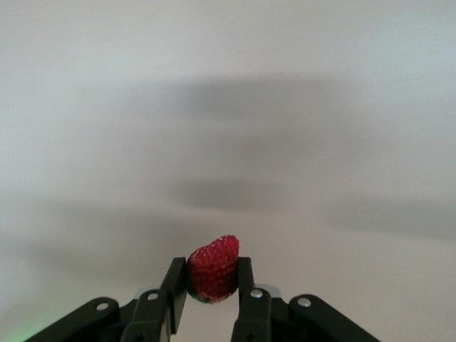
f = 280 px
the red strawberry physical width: 2.5 centimetres
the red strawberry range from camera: 14.2 centimetres
